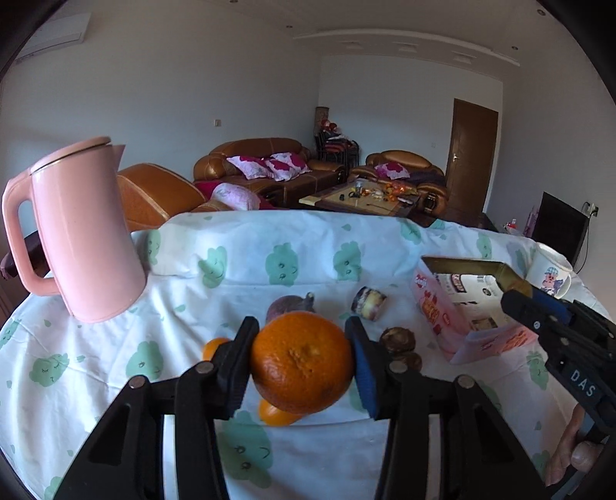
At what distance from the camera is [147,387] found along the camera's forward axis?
0.200 feet

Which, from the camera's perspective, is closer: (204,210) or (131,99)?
(204,210)

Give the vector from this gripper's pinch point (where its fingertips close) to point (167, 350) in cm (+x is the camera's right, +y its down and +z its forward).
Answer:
(-13.2, 5.2, 6.3)

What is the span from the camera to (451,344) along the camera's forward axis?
196mm

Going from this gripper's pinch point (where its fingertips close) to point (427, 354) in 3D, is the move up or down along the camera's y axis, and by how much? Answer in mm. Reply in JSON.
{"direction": "down", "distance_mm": 61}

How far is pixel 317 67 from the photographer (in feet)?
11.251

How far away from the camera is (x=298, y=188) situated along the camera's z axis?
2437 millimetres

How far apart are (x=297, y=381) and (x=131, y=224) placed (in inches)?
54.23

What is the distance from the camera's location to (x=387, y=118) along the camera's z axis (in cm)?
348.5

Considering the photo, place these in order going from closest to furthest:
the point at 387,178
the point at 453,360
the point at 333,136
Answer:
the point at 453,360 < the point at 387,178 < the point at 333,136

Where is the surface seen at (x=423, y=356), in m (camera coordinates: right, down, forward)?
(0.126, 0.097, 0.206)

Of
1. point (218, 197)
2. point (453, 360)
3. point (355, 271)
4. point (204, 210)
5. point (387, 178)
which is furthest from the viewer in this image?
point (387, 178)

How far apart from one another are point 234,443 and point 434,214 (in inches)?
138.25

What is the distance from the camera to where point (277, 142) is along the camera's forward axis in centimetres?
301.5

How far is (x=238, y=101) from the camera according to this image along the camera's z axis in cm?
242.5

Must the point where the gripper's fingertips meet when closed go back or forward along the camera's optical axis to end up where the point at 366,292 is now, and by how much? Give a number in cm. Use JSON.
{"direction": "forward", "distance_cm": 11.9}

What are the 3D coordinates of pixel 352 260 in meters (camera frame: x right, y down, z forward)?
(0.072, -0.004, 0.326)

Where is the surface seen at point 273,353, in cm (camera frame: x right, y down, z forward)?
(-1.1, 3.4, 8.5)

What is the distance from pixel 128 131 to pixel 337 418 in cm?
244.0

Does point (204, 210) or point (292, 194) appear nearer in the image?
point (204, 210)

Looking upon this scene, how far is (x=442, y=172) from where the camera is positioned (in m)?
3.172

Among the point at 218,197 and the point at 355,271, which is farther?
the point at 218,197

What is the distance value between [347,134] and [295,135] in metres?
1.075

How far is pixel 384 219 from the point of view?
35.3 cm

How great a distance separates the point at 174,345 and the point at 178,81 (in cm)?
267.2

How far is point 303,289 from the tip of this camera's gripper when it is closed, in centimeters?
16.4

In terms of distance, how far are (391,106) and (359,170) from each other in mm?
1626
